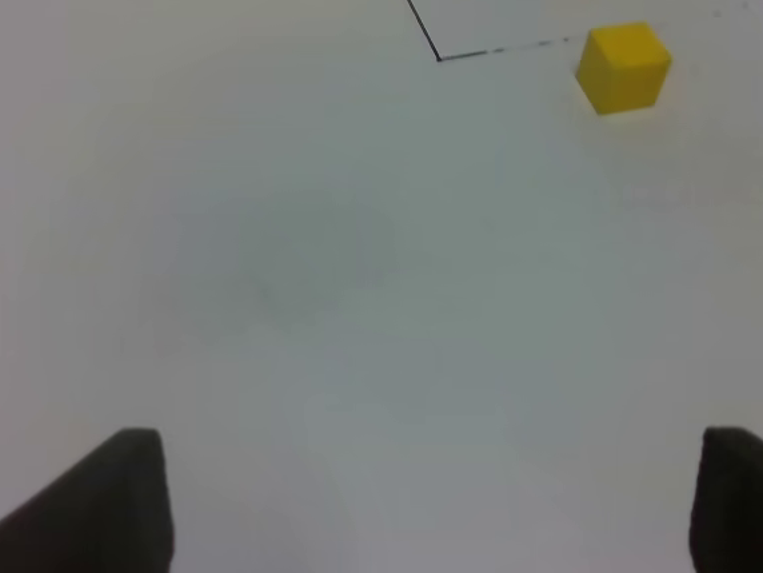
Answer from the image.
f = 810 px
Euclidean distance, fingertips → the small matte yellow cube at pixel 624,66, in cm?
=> ~41.4 centimetres
